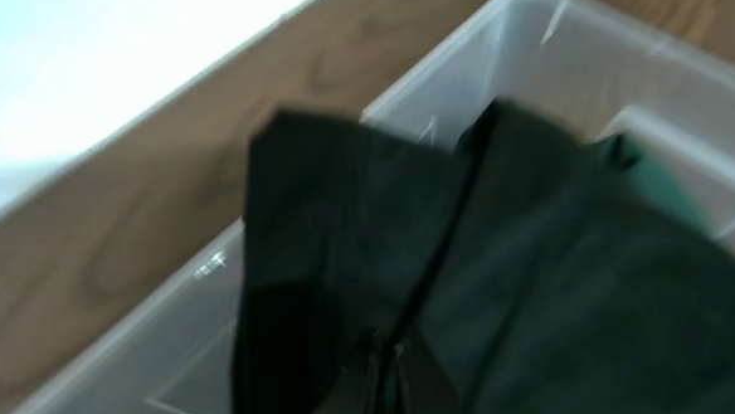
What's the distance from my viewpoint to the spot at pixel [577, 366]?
0.146 metres
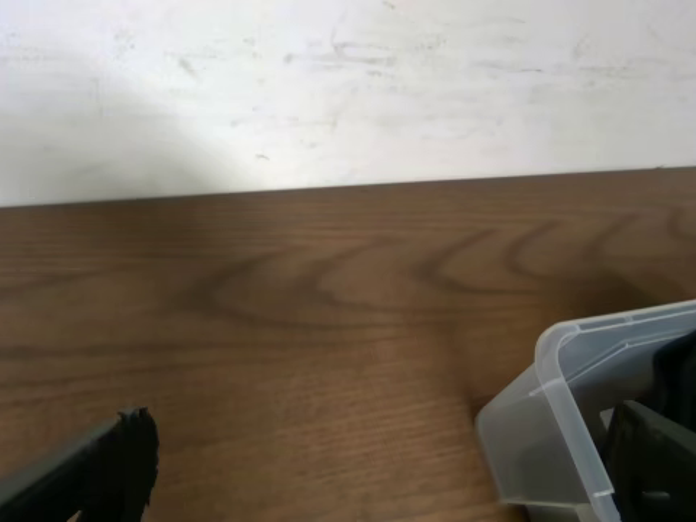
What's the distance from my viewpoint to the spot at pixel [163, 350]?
0.350 metres
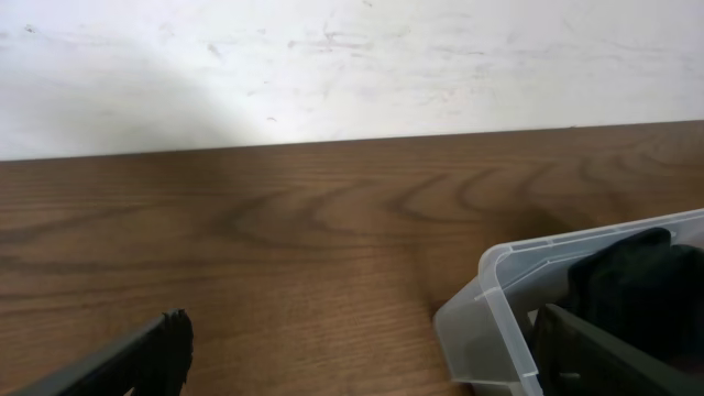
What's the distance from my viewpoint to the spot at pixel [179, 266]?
0.338 metres
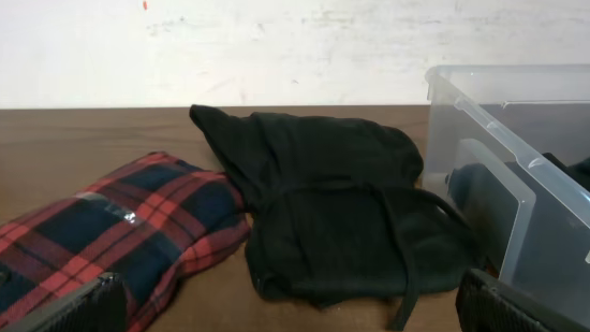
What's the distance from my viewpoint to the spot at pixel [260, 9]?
0.526 metres
